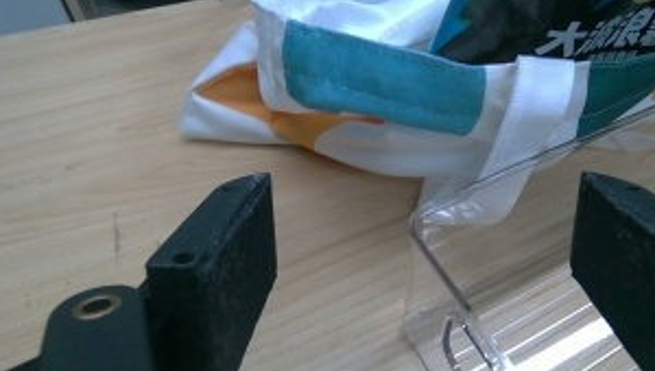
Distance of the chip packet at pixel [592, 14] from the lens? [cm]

Approximately 20.0cm.

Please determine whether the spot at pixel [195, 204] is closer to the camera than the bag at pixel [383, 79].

No.

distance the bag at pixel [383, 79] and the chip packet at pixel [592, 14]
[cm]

Approximately 10.1cm.

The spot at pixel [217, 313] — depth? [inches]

Approximately 3.0in.

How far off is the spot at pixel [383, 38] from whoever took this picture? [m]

Approximately 0.355m.

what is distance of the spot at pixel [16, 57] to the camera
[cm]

Approximately 41.4cm.

